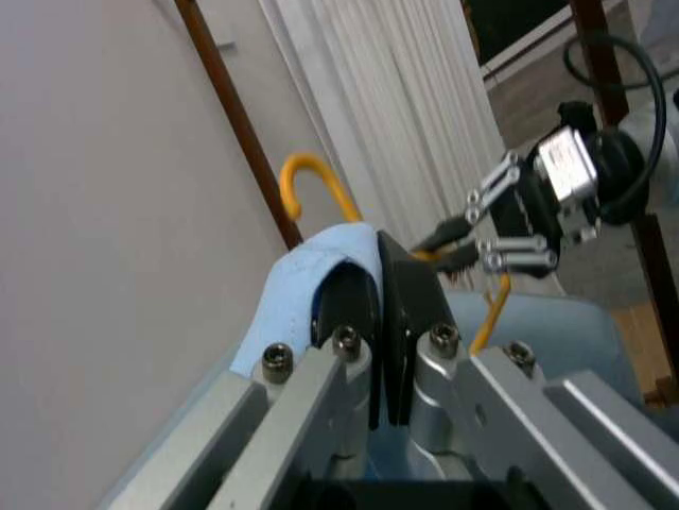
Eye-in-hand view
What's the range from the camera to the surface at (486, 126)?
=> ~1.042 m
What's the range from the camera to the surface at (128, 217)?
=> ~0.663 m
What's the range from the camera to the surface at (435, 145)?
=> ~1.118 m
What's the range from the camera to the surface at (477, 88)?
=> ~1.020 m
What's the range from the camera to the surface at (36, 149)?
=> ~0.571 m
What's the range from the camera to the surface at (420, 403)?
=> ~0.099 m
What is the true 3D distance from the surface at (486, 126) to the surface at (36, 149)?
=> ~1.079 m
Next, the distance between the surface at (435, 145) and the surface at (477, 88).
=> ~0.173 m
